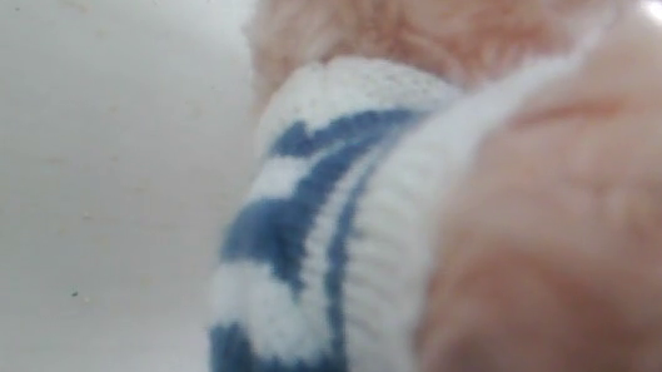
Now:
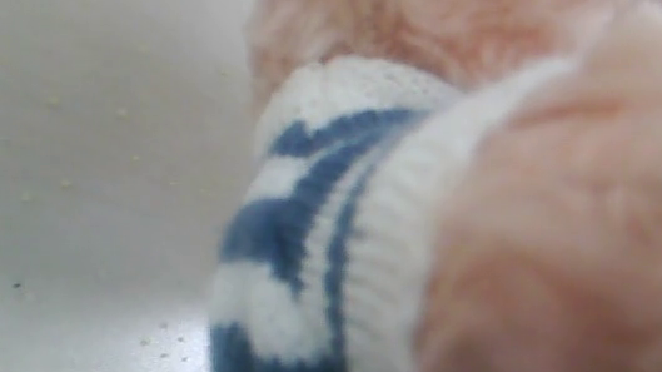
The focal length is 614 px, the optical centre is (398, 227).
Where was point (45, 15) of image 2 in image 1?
[27, 99]
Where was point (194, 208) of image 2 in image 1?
[210, 216]
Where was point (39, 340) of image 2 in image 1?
[108, 333]
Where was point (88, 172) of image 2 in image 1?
[103, 203]
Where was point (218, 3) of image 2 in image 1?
[170, 55]
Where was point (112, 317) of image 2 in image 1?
[166, 310]
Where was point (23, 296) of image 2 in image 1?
[82, 301]
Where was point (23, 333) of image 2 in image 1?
[92, 329]
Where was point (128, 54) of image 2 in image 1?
[105, 111]
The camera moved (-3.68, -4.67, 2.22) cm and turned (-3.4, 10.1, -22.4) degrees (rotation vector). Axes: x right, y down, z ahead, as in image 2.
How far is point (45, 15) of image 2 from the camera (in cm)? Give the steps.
Same point in image 1: (27, 99)
Lens distortion: small
With the camera's turn undone = (27, 99) rotated by (3.4, -10.1, 22.4) degrees = (-47, -134)
Shift in y = -134 - 15 = -149 px
Pixels from centre = -134 - 227 = -361 px
Depth = (focal length * move down - pixels from centre * move ahead) / shift = (614 * (-4.67) - (-361) * 2.22) / (-149) = (-2867.38 - (-801.42)) / (-149) = -2065.96 / (-149) = 13.9 cm
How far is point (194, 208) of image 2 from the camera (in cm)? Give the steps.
Same point in image 1: (210, 216)
Lens distortion: small
With the camera's turn undone = (210, 216) rotated by (3.4, -10.1, 22.4) degrees = (112, 80)
Shift in y = 80 - 208 = -128 px
Pixels from centre = 80 - 227 = -147 px
Depth = (focal length * move down - pixels from centre * move ahead) / shift = (614 * (-4.67) - (-147) * 2.22) / (-128) = (-2867.38 - (-326.34)) / (-128) = -2541.04 / (-128) = 19.9 cm
